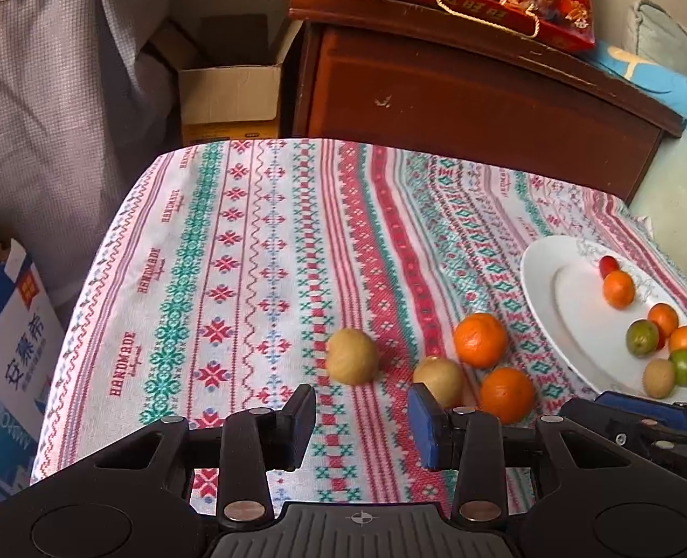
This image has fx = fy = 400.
farther one between point (436, 407) and point (107, 419) ... point (107, 419)
brown wooden cabinet in view ... true
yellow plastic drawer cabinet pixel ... not found
3D distance between point (495, 323) and point (576, 260) (inches) ... 6.3
